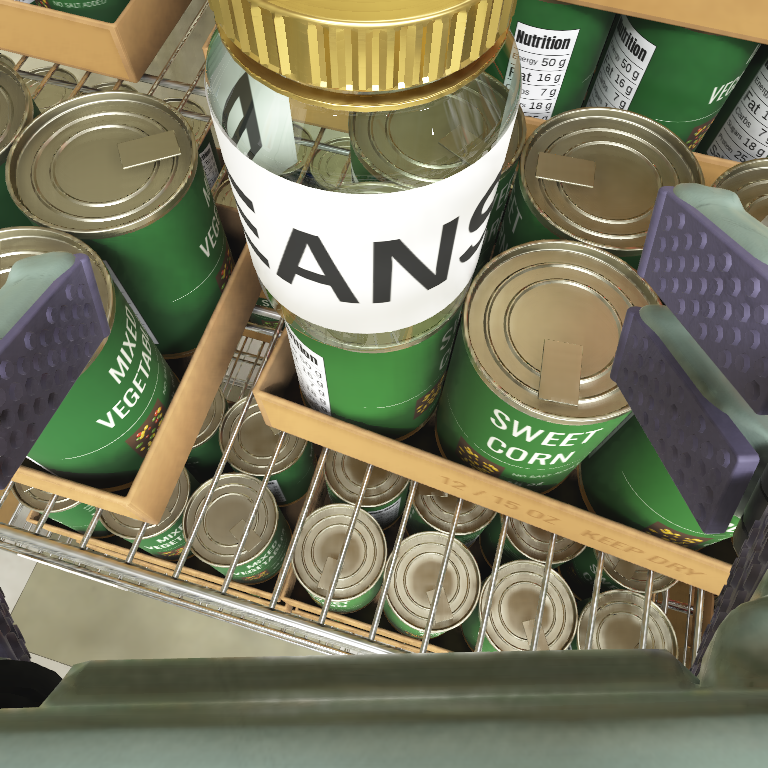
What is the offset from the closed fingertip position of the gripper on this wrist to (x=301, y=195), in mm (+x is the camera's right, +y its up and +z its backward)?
(-16, 28, -22)

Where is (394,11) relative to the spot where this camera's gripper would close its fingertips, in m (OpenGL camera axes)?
(0.005, 0.051, 0.013)

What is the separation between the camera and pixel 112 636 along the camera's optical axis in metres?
1.252

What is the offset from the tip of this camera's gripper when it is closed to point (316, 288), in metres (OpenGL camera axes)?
(-0.017, 0.011, -0.058)

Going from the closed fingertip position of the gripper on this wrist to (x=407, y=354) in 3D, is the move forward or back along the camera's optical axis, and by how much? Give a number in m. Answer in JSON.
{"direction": "forward", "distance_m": 0.107}

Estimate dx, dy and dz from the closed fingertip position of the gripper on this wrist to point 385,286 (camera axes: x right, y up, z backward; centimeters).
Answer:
(0.3, 1.1, -5.3)

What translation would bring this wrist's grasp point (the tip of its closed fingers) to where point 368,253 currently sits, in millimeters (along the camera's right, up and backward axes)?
(-1, 18, -38)

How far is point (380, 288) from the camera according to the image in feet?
0.601

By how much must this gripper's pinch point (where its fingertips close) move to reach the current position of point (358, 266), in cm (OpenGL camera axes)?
(-0.4, 1.5, -4.4)

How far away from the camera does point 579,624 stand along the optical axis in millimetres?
480

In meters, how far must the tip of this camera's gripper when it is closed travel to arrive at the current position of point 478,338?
0.109

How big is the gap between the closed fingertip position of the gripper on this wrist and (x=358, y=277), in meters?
0.050

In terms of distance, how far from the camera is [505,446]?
253mm

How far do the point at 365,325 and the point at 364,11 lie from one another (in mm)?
99

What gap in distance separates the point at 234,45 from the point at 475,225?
7.7 cm

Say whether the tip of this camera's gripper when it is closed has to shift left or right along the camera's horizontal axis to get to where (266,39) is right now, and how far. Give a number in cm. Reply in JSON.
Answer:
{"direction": "left", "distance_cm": 2.0}

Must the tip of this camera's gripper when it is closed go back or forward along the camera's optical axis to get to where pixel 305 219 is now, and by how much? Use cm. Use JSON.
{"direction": "forward", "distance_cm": 3.0}

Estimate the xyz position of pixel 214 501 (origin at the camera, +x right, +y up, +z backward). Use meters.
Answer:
(-0.137, -0.095, -0.516)

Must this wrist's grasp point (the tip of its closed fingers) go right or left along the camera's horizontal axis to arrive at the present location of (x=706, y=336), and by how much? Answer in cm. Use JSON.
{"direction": "right", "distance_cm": 5.7}

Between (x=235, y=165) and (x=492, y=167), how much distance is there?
2.55 inches
